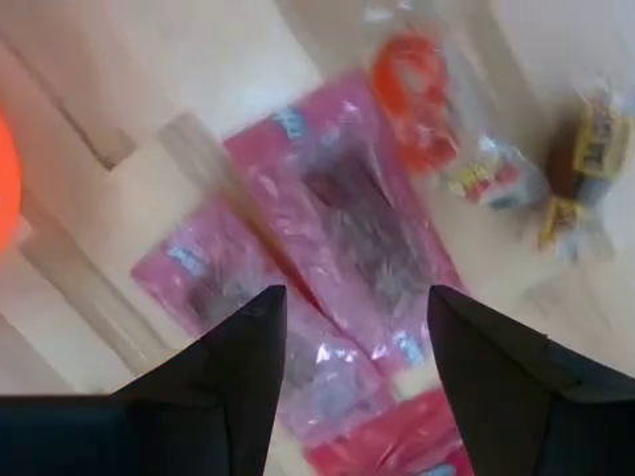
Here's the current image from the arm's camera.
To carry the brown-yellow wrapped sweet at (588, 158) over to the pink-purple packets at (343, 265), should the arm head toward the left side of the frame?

yes

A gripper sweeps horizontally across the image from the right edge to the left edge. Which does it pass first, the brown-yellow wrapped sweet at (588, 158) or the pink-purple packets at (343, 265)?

the brown-yellow wrapped sweet

